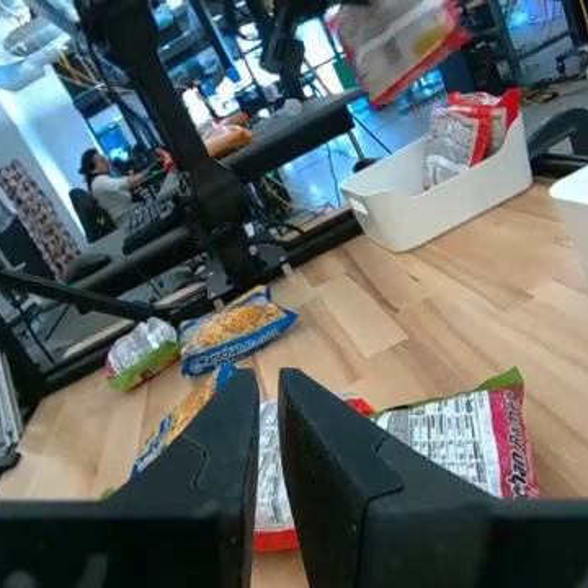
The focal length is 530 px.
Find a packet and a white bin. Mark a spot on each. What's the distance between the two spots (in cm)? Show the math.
Packet: at (219, 337), depth ~ 60.3 cm
White bin: at (405, 213), depth ~ 59.6 cm
Offset in the image plane ~ 25.2 cm
Depth offset = 60.3 - 59.6 = 0.7 cm
Straight-line distance = sqrt(offset in the image plane**2 + depth offset**2) = sqrt(25.2**2 + 0.7**2) = 25.2 cm
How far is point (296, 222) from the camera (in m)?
0.837
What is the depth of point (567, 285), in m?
0.411
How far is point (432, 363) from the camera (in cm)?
40.7
